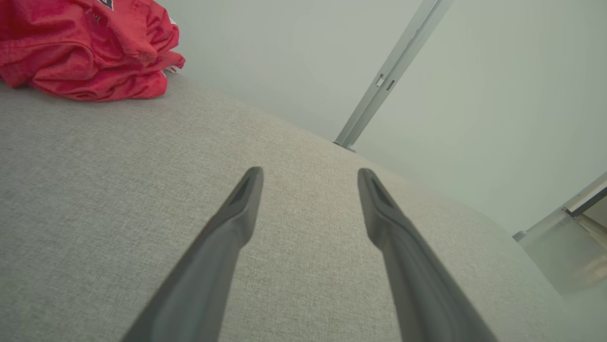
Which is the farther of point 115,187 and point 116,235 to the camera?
point 115,187

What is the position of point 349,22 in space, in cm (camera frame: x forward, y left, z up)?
(62.0, -12.4, 40.3)

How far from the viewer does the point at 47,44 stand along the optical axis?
0.209 metres

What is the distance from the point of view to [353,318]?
21.8cm

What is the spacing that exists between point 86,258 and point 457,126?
0.951m

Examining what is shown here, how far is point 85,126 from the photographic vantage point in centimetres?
23.6

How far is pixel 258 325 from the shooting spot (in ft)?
0.602

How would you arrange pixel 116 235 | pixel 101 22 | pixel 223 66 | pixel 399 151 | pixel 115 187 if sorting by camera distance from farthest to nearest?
pixel 399 151 → pixel 223 66 → pixel 101 22 → pixel 115 187 → pixel 116 235

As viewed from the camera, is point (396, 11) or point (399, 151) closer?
point (396, 11)

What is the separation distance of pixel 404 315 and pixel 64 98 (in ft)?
1.225

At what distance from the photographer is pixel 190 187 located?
0.785ft

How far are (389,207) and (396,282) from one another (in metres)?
0.024

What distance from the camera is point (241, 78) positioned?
2.340 feet

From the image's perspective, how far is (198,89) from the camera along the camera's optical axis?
0.416 metres

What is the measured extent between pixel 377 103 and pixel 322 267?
0.644 m

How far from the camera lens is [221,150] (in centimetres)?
30.1

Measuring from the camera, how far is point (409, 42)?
65.0 cm

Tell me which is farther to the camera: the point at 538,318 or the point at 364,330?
the point at 538,318

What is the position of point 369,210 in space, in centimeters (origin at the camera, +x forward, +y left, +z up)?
(8.8, -2.4, -1.4)

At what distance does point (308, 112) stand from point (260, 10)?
0.316 metres

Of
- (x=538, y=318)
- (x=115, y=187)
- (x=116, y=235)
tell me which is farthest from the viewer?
(x=538, y=318)

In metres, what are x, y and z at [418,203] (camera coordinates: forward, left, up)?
(0.447, -0.217, -0.061)

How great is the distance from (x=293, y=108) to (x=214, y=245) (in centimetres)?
73.4
